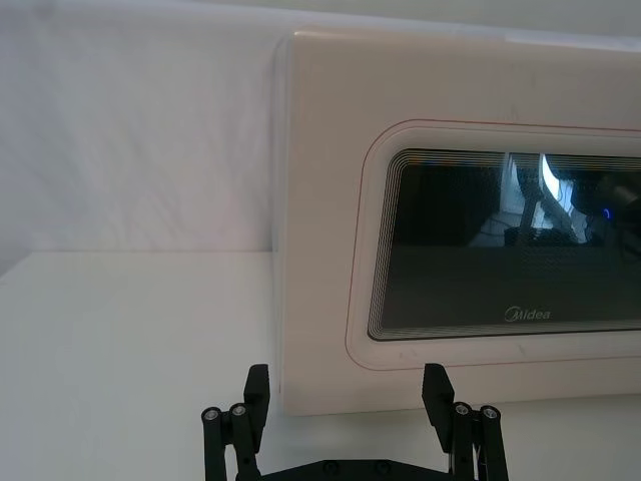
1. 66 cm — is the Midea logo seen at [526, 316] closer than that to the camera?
Yes.
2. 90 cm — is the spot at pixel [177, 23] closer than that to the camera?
Yes.
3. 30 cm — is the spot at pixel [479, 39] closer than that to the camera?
Yes.
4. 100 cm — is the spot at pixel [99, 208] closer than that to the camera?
Yes.
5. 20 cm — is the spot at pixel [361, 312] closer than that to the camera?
No.
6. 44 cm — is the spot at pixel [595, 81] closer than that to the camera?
Yes.
